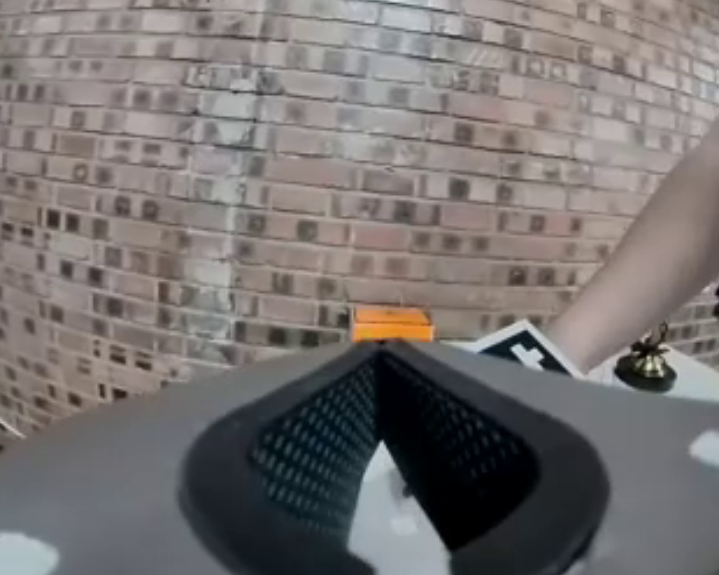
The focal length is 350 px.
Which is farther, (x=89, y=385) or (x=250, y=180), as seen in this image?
(x=89, y=385)

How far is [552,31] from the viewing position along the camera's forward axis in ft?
2.036

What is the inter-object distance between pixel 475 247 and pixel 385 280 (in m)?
0.216

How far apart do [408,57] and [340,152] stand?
26.1cm

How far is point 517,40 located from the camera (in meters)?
0.628

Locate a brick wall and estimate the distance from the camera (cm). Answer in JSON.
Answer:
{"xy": [296, 43], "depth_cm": 61.7}

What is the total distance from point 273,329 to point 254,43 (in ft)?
2.096

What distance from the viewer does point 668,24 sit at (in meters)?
0.609

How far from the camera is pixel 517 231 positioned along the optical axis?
30.07 inches

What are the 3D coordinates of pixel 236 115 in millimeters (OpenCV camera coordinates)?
(-270, -353, 661)

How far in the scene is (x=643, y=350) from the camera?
635mm

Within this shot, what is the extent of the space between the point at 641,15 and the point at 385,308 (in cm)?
105.6

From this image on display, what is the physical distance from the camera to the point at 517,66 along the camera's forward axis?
64.7cm

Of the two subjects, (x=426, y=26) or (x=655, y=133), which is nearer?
(x=426, y=26)

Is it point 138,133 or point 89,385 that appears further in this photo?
point 89,385

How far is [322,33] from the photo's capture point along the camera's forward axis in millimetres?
612

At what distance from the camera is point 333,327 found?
80.6 cm

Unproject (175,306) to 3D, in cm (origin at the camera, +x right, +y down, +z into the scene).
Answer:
(-41.8, 5.9, 78.2)
